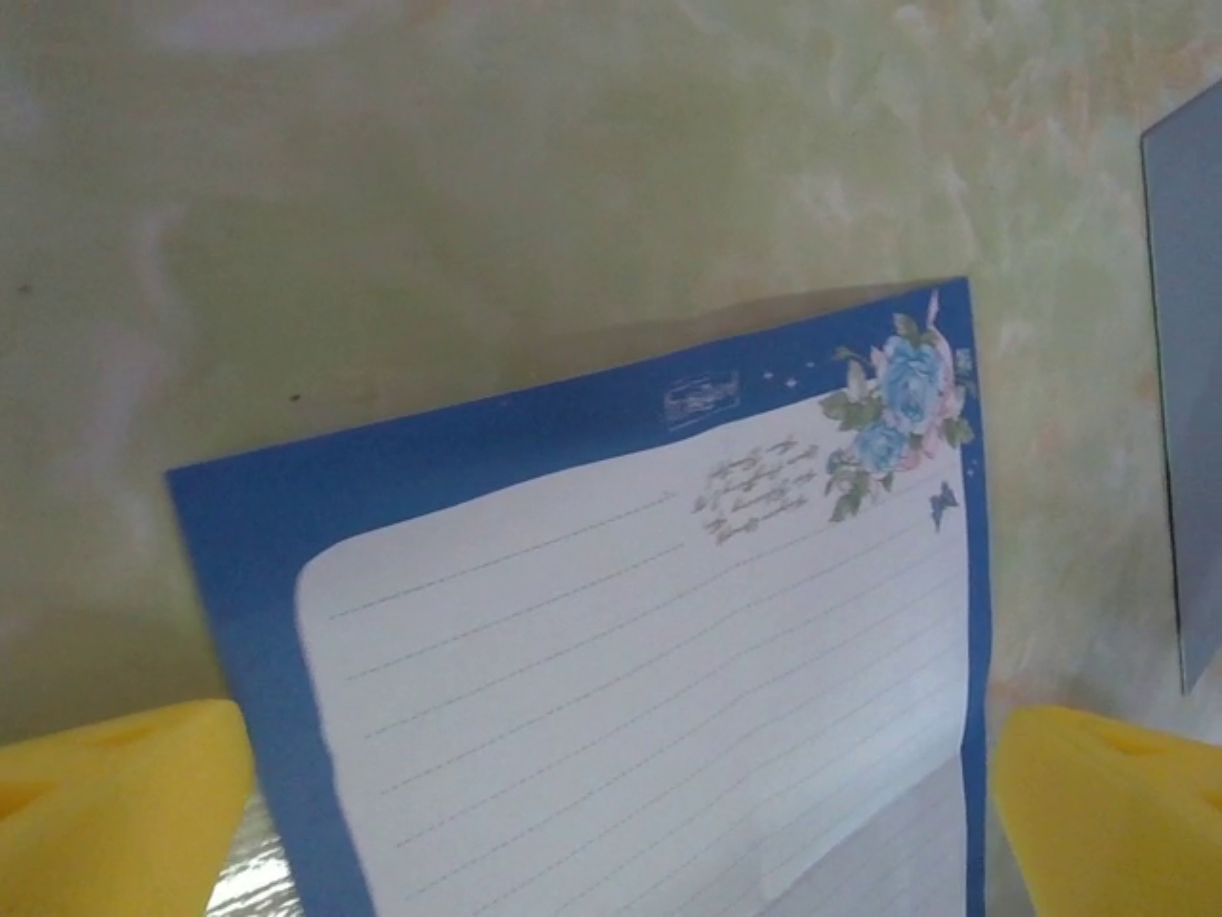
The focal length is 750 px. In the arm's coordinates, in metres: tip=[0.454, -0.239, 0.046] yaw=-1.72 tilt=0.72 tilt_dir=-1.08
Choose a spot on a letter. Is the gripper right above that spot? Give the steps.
Letter: at (650, 650)
Spot straight below the gripper: (513, 628)
Error right in the image ~ 0.028 m
Error up in the image ~ -0.009 m
Image right, in the arm's axes = (cos(yaw), sin(yaw)) = (cos(-1.72), sin(-1.72)) = (-0.149, -0.989)
Image up, in the arm's axes = (-sin(yaw), cos(yaw)) = (0.989, -0.149)
Move = error right * image right + error up * image up = 0.028 * (-0.149, -0.989) + (-0.009) * (0.989, -0.149) = (-0.013, -0.026) m
New position = tip + move = (0.454, -0.239) + (-0.013, -0.026) = (0.441, -0.265) m
Length of the move = sqrt((-0.013)**2 + (-0.026)**2) = 0.029 m
Lined up (within 0.02 m)? 0.029 >= 0.02, so no
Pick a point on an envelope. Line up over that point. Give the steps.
Envelope: at (1188, 383)
Spot straight below the gripper: (513, 628)
Error right in the image ~ 0.261 m
Error up in the image ~ 0.040 m
Image right, in the arm's axes = (cos(yaw), sin(yaw)) = (cos(-1.72), sin(-1.72)) = (-0.149, -0.989)
Image up, in the arm's axes = (-sin(yaw), cos(yaw)) = (0.989, -0.149)
Move = error right * image right + error up * image up = 0.261 * (-0.149, -0.989) + 0.040 * (0.989, -0.149) = (0.001, -0.264) m
New position = tip + move = (0.454, -0.239) + (0.001, -0.264) = (0.455, -0.503) m
Length of the move = sqrt(0.001**2 + (-0.264)**2) = 0.264 m
Lined up before moving (within 0.02 m)? 0.264 >= 0.02, so no
